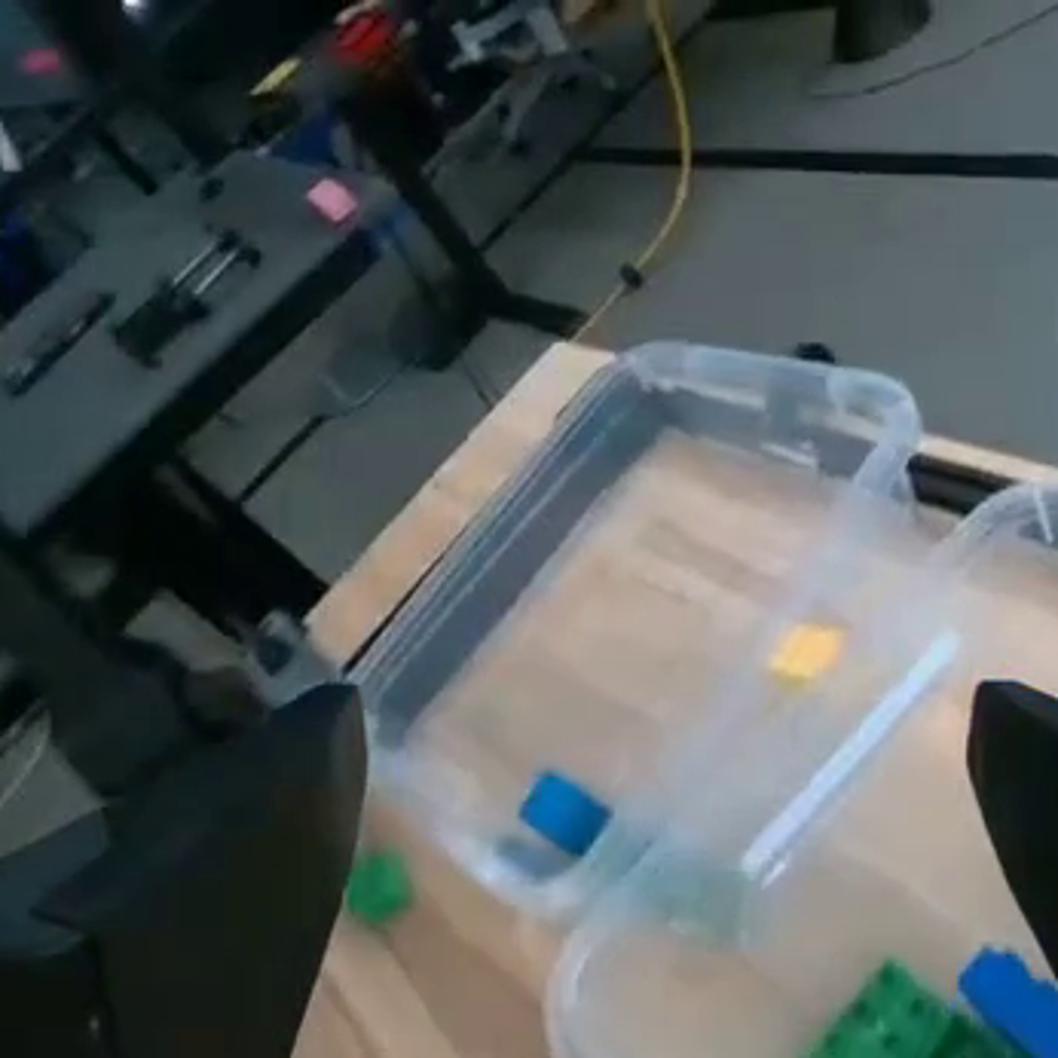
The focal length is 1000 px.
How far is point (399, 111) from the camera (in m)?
2.861
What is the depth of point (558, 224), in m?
2.982
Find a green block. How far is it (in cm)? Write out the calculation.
Location: (377, 897)
Endpoints: (379, 851), (379, 928)
Size in pixels = 928 - 851 = 77 px
Real size ≈ 4.2 cm
Depth = focal length · real size / size in pixels = 1000 · 4.2 / 77 = 54.5 cm
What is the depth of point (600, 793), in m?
0.543
